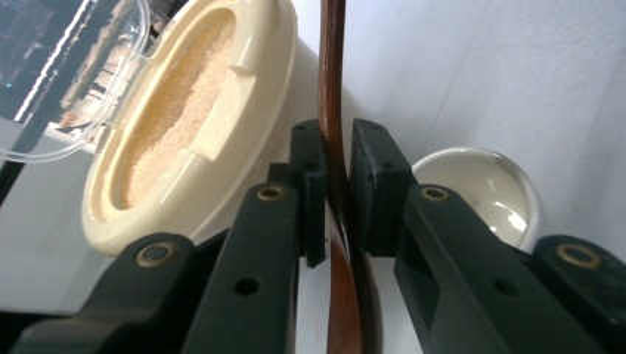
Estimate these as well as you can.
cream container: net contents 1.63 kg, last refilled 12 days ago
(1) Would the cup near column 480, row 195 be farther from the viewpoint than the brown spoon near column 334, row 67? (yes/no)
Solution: Yes.
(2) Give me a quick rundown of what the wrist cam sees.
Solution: A black two-finger gripper is holding a long, dark brown wooden utensil over a whitish surface. To the left is a cream oval container with a clear lid and pale grainy contents. A small white round dish sits to the right, partly behind the gripper.
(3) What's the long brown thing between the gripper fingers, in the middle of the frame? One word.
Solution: spoon
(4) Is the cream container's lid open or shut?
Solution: open
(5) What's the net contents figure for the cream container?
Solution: 1.63 kg
